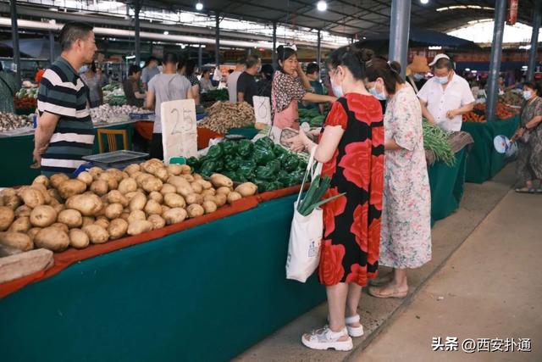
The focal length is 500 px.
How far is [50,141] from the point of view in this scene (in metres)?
2.97

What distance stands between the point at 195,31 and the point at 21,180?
1744 cm

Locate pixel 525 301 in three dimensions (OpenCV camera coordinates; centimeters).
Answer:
(185, 87, 361)

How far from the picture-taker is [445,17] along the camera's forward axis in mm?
31844

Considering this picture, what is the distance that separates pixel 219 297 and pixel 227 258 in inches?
7.7

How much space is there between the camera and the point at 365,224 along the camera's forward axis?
2578 mm

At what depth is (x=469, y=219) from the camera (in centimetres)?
544

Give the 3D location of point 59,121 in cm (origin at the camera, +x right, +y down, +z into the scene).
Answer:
(-125, -35, 294)

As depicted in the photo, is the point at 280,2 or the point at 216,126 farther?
the point at 280,2

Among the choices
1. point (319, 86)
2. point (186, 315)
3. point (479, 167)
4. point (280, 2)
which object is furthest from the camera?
point (280, 2)

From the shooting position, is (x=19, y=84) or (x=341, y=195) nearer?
(x=341, y=195)

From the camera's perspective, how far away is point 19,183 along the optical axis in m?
5.75

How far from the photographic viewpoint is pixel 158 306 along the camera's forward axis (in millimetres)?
2061

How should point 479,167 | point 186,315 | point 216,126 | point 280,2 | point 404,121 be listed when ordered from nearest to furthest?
1. point 186,315
2. point 404,121
3. point 216,126
4. point 479,167
5. point 280,2

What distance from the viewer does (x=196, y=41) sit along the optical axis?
2217 cm

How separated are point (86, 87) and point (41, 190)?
1219 mm

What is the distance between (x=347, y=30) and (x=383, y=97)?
29580 millimetres

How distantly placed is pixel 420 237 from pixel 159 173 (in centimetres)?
178

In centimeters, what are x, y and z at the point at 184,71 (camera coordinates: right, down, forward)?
(-126, -159, 720)

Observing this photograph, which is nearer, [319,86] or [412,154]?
[412,154]

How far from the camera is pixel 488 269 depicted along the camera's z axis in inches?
165

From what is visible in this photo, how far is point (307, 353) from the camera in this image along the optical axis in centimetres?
276

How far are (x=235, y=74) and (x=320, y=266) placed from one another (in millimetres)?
4818
